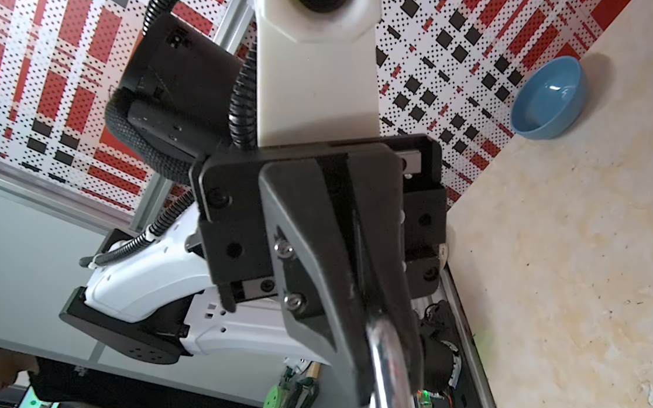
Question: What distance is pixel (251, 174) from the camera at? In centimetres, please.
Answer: 15.1 cm.

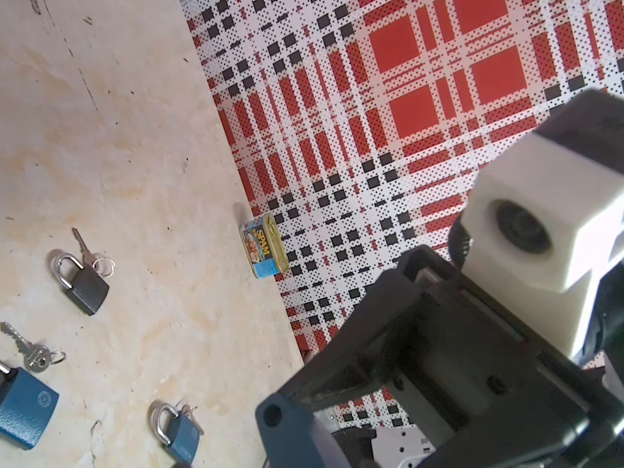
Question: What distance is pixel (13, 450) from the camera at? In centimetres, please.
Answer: 22.7 cm.

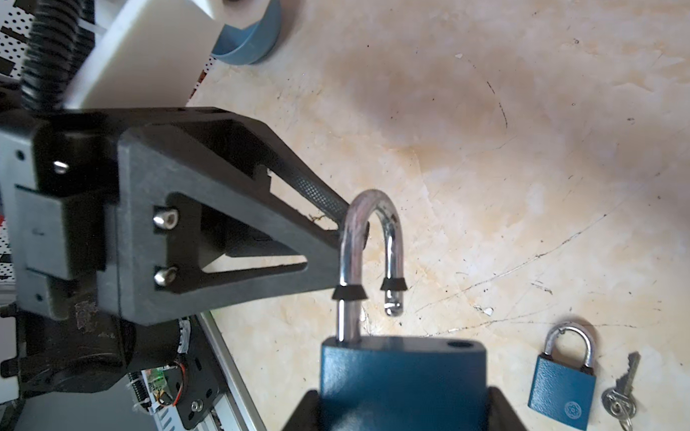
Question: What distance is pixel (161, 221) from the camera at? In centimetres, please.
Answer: 12.3 cm.

